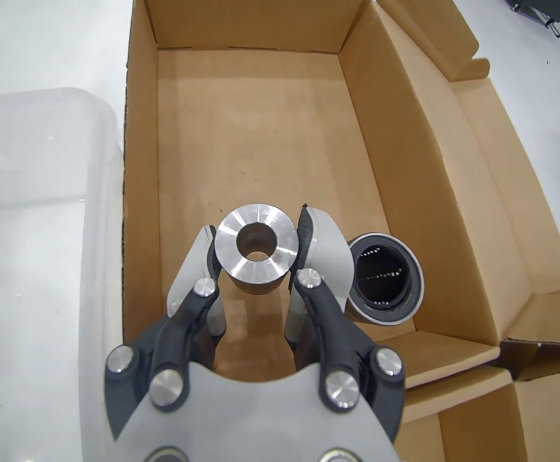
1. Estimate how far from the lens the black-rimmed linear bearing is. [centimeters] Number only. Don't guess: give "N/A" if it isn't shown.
15
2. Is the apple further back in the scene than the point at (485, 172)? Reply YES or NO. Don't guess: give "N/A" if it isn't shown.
N/A
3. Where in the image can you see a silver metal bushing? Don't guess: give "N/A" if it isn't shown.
(279, 246)
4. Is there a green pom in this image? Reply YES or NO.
NO.
